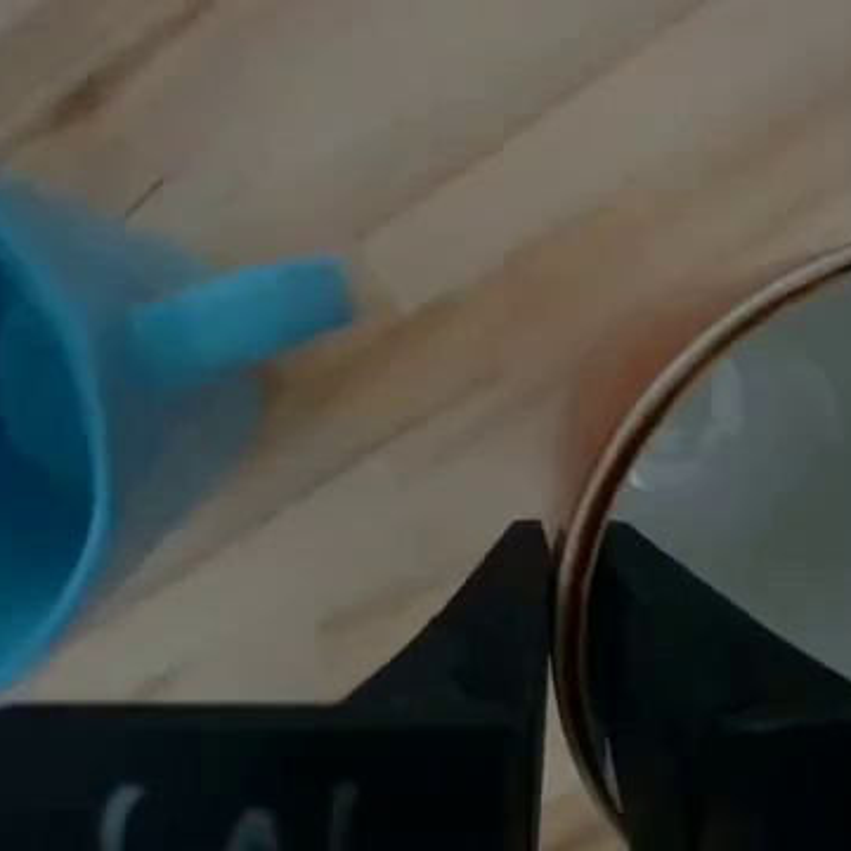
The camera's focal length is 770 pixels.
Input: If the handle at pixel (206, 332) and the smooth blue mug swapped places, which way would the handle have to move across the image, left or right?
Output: Left
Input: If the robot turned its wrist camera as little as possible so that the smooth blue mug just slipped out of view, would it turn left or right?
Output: Right
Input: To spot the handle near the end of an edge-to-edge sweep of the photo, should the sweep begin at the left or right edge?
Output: Right
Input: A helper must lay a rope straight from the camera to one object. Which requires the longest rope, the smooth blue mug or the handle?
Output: The smooth blue mug
